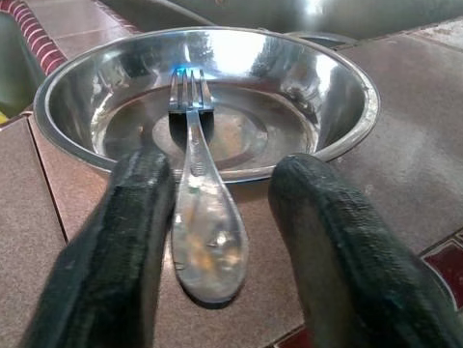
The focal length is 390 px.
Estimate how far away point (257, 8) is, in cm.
62.0
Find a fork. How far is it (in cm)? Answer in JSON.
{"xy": [208, 235], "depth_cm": 9.9}
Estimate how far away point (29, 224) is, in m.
0.14
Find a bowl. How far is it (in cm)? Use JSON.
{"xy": [288, 95], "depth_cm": 21.0}
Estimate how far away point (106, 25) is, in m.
0.34
